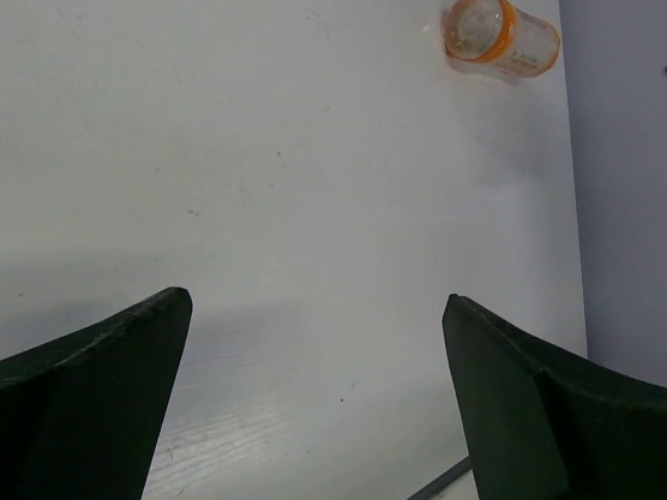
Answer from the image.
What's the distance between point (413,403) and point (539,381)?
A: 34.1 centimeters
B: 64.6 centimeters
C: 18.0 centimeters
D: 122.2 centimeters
A
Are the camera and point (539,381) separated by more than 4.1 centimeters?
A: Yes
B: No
A
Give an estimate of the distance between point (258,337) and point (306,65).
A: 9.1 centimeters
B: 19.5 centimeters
B
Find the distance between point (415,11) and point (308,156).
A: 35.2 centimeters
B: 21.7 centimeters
B
